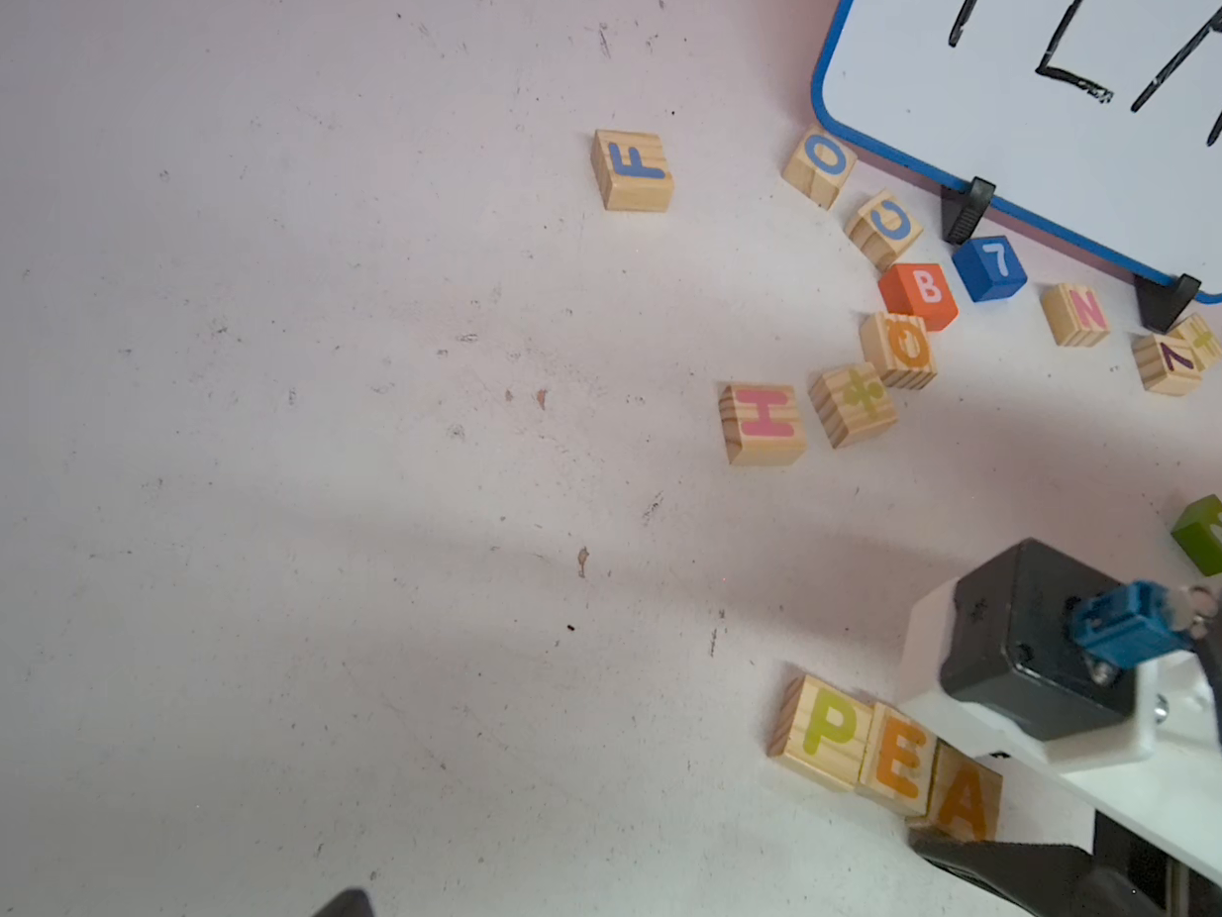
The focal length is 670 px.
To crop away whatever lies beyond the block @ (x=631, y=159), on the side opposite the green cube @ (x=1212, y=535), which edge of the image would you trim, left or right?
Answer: left
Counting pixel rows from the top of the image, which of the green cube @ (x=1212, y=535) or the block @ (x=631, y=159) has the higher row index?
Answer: the green cube
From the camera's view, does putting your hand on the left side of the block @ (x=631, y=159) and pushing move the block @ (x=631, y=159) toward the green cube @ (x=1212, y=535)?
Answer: yes
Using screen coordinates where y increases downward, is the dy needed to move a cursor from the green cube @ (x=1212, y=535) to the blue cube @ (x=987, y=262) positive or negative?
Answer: negative
